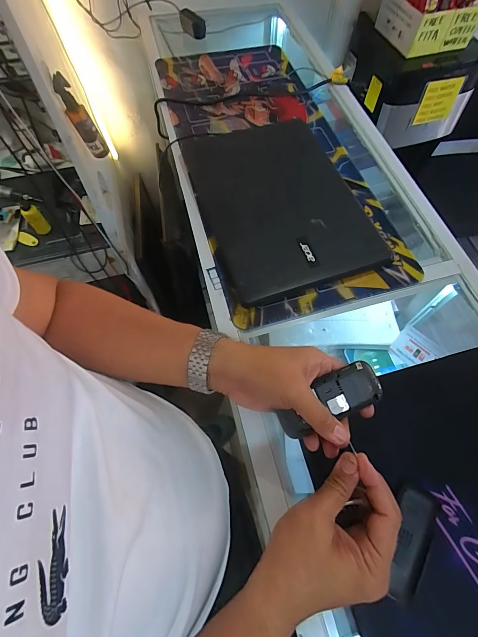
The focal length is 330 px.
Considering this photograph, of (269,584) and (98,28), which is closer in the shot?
(269,584)

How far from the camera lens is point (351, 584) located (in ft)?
0.837

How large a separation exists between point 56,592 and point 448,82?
121.1 centimetres

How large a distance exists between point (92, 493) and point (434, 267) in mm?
521

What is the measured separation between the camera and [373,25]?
0.858 m

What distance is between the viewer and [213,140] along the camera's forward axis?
1.917ft

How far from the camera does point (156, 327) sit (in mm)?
364

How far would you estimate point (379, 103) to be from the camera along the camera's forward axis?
87.3 cm

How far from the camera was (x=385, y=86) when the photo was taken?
0.854 meters

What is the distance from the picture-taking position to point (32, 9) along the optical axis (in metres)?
0.665

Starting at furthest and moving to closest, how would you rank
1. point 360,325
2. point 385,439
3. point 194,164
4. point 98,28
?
point 98,28, point 360,325, point 194,164, point 385,439

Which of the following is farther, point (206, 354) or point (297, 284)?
point (297, 284)

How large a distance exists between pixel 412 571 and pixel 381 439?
0.125 meters

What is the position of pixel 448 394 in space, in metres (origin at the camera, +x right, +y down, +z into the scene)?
(0.271, 0.097, 0.422)

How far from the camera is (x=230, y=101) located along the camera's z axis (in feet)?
2.135

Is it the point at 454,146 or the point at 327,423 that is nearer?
the point at 327,423

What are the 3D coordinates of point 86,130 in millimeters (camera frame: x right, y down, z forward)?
(-309, -387, 667)

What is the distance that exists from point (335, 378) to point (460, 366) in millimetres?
219

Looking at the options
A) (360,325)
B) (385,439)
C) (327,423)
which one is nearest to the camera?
(327,423)

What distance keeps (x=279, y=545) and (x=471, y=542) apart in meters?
0.233

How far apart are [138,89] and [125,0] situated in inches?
8.93

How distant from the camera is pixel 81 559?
219mm

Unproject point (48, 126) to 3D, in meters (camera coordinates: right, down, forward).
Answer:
(-0.567, -0.578, 0.985)
